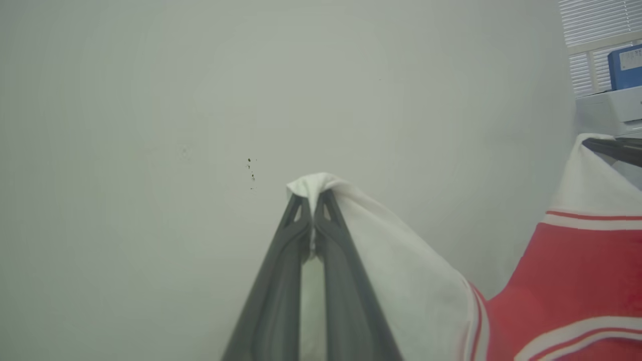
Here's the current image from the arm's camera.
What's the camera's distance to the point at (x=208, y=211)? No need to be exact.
36 centimetres

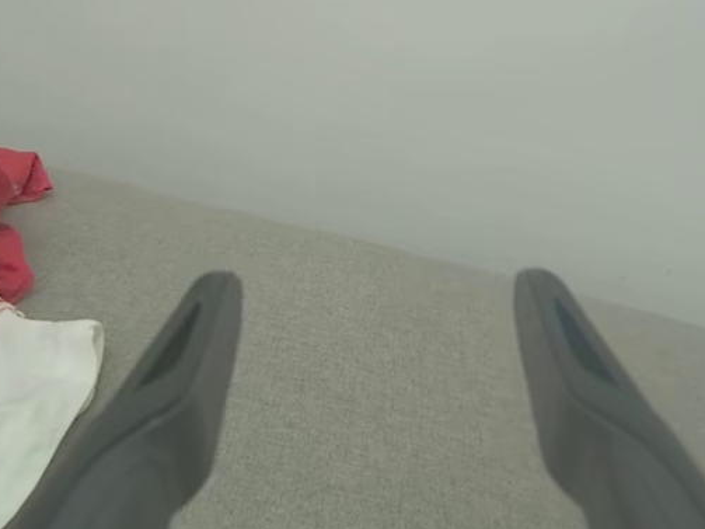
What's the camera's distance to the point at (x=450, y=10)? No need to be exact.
56 centimetres

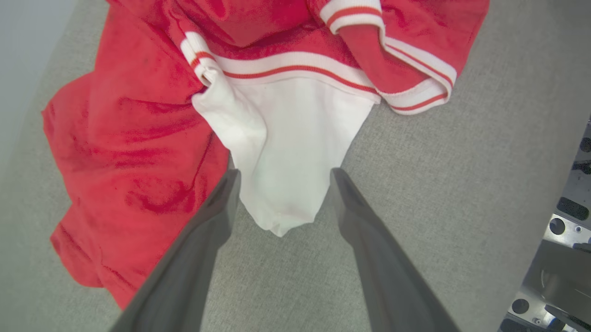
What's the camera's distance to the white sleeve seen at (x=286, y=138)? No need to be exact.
17 centimetres

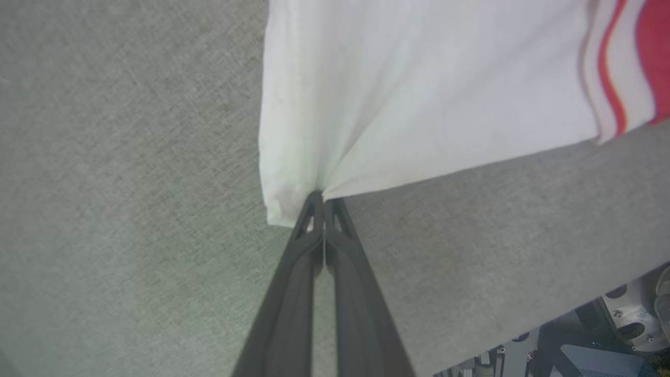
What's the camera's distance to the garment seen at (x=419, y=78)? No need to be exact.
8 centimetres

